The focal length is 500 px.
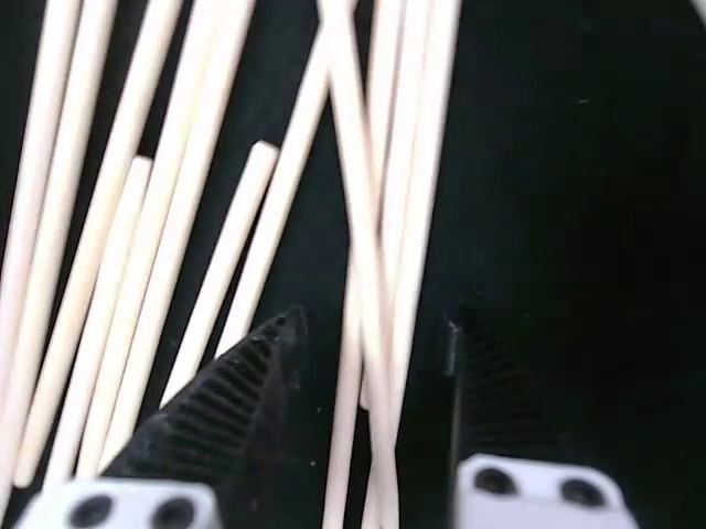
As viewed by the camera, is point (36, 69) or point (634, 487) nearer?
point (36, 69)

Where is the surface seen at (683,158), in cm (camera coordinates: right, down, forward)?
(8.1, -2.4, 12.1)

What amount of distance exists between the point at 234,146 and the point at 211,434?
0.064 meters

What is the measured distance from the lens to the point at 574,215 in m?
0.124

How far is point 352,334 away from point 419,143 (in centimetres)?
5.1

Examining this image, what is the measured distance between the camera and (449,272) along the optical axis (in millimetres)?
127

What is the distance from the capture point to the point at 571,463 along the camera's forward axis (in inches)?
3.21

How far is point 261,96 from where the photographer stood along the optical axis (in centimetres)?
11.5

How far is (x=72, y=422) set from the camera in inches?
5.28

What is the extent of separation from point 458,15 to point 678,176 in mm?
66

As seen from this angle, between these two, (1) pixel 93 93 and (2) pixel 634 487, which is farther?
(2) pixel 634 487

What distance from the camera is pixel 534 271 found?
0.417 feet

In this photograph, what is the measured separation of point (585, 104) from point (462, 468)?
87 mm

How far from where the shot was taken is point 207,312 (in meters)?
0.127

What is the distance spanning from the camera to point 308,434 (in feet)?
0.457

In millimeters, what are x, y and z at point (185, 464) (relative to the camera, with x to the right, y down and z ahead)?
(-27, 35, 85)

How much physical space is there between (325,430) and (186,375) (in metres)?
0.041

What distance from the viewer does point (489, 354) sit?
0.109 meters

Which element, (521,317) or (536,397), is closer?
(536,397)

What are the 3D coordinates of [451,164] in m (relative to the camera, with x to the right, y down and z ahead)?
(0.025, -0.022, 0.120)
